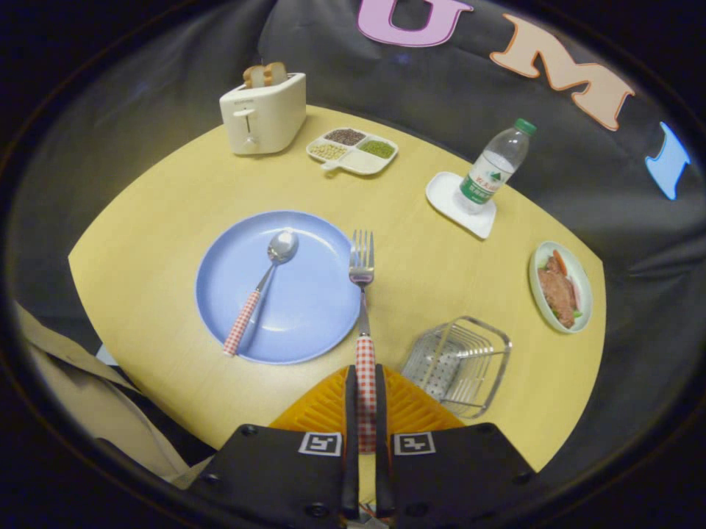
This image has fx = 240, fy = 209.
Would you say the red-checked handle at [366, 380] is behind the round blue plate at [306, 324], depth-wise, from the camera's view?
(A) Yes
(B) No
B
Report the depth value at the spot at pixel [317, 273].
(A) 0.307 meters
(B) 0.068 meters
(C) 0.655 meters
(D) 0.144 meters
A
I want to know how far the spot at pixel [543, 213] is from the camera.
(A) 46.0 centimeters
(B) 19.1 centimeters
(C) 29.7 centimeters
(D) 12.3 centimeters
A
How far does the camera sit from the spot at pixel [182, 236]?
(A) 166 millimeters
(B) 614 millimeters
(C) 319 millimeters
C
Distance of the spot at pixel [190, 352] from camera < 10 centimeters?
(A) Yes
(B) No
B
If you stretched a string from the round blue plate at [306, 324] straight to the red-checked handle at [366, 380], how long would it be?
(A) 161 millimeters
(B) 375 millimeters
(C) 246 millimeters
A
